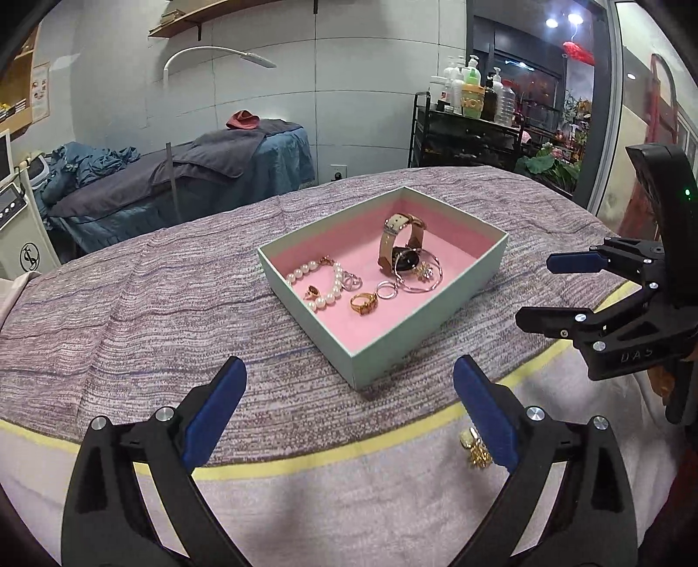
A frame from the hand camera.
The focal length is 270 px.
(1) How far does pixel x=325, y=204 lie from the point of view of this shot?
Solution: about 0.396 metres
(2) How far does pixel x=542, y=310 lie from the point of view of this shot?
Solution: about 0.132 metres
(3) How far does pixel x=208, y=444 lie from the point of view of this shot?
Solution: about 0.068 metres
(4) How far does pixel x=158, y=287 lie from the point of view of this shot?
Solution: about 0.268 metres
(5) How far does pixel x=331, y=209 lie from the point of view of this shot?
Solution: about 0.385 metres
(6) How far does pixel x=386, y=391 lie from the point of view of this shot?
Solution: about 0.179 metres
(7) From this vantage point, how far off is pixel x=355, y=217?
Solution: about 0.294 metres
